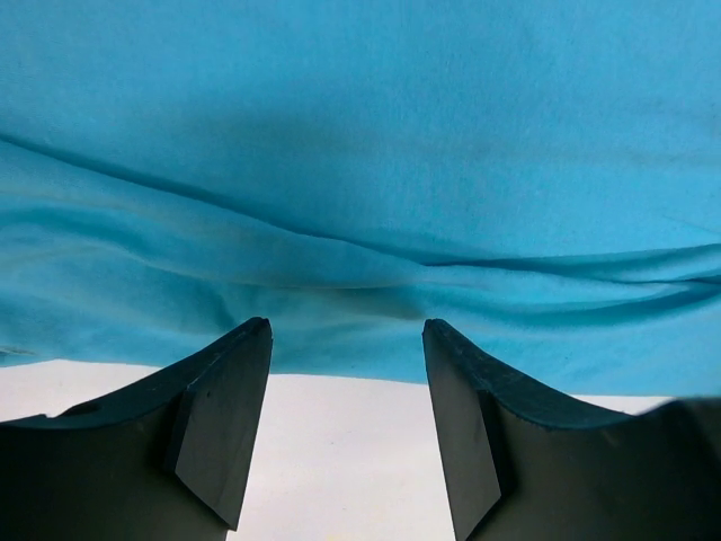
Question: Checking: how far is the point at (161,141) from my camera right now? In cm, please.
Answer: 13.3

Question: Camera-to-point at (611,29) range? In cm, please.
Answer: 12.8

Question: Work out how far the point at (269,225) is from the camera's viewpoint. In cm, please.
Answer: 15.1

